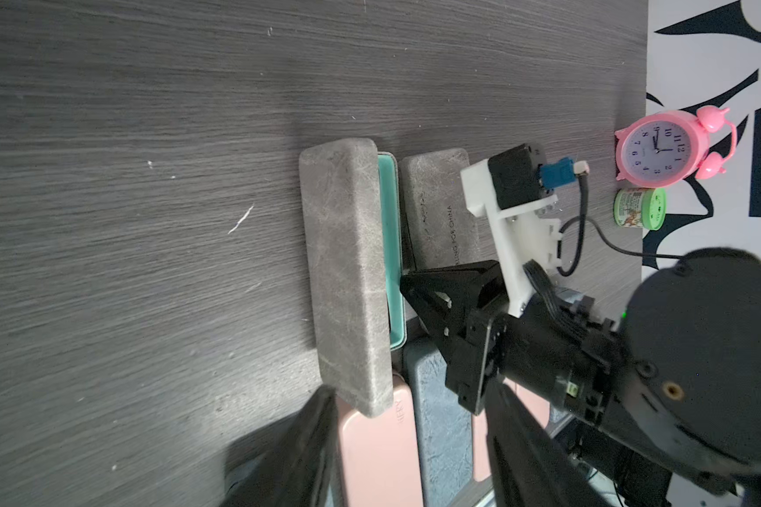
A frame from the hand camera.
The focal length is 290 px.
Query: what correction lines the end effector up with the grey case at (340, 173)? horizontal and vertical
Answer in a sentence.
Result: Slide 3.7 centimeters to the left and 4.3 centimeters up.
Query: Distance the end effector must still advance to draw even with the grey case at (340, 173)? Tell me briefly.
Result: Something like 10.4 centimeters.
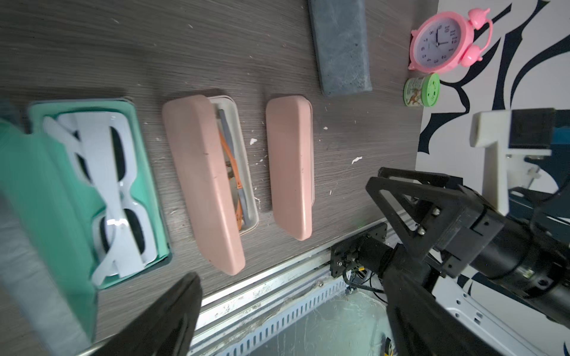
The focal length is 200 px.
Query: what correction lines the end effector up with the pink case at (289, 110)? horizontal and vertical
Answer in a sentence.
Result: Slide 0.2 centimeters to the right and 4.7 centimeters up.
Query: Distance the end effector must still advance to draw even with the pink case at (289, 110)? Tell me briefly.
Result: Something like 16.1 centimeters.
